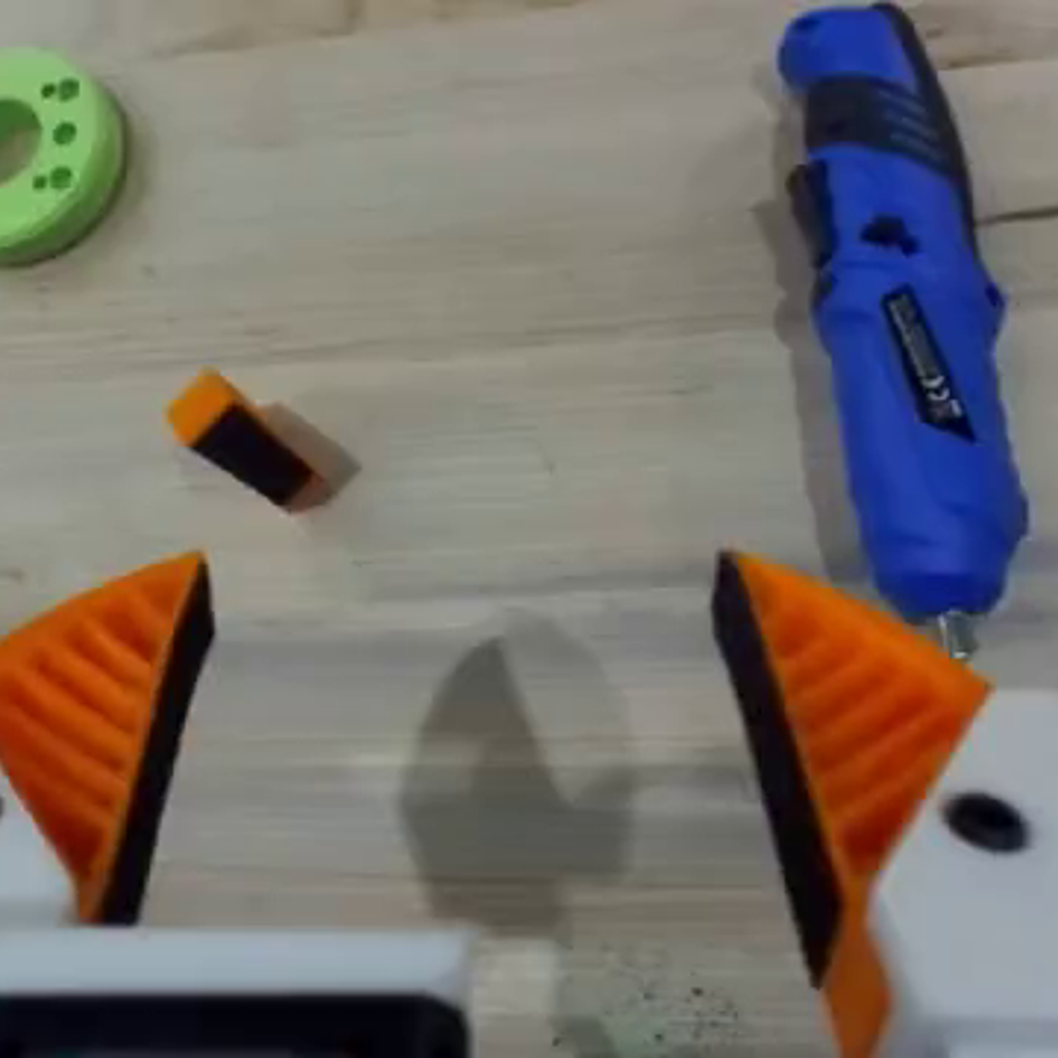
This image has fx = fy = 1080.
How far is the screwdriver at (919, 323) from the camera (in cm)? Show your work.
Real size ≈ 5.6 cm
Edge pixels: (820, 344), (1005, 305)
Apparent size = √((1005 - 820)² + (344 - 305)²) = 189 px
Depth = focal length × real size / apparent size = 1080 × 5.6 / 189 = 32.0 cm
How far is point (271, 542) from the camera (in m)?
0.387
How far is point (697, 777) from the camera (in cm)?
34.4
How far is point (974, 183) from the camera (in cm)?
36.7
